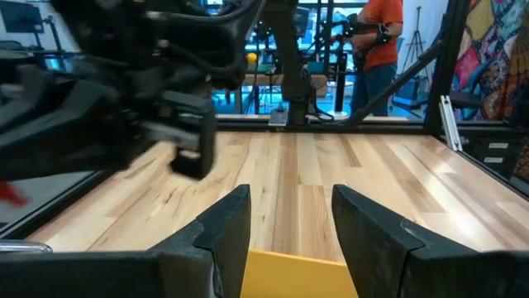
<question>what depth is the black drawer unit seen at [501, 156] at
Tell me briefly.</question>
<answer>About 73.5 cm.</answer>
